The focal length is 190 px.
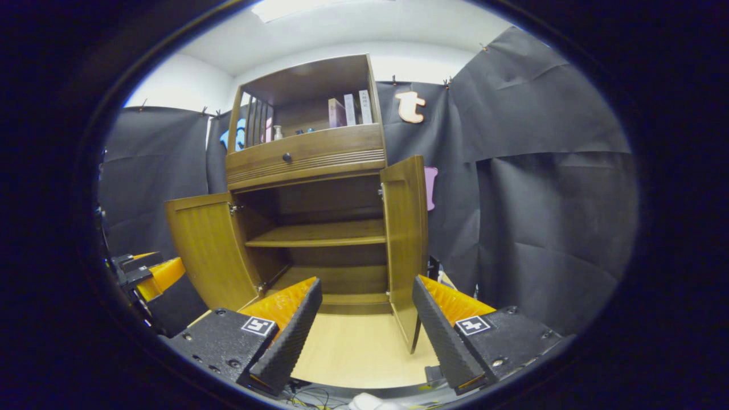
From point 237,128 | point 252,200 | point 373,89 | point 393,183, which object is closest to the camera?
point 393,183

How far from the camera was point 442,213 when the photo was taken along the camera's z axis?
108.0 cm

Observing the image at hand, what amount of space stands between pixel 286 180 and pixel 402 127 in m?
0.851

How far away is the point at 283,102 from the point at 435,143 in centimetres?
98.3

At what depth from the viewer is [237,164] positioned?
0.511m

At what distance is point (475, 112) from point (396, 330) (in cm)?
128.0

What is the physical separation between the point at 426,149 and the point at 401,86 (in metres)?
0.584

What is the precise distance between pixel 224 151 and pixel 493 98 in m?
1.756

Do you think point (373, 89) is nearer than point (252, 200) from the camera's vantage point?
Yes

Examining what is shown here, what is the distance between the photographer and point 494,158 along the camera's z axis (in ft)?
2.406

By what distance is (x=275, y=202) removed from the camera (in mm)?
897

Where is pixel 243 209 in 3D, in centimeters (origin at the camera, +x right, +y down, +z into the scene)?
(-49.6, -0.3, 60.9)

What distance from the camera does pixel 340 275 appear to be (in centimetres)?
84.4

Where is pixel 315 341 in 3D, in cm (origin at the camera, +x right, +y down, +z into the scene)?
(-17.6, 51.8, 44.6)

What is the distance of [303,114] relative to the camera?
85.6cm

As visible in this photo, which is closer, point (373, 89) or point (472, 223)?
point (373, 89)

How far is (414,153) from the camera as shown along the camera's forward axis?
3.406 feet

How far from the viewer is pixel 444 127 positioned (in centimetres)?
101.5

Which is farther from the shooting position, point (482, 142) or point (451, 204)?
point (451, 204)

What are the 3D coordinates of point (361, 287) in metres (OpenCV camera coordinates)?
(-0.019, 0.380, 0.717)

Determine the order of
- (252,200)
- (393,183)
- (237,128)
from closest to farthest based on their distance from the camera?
(393,183) < (252,200) < (237,128)

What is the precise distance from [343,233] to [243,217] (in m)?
0.416

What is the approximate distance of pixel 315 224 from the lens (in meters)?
0.831
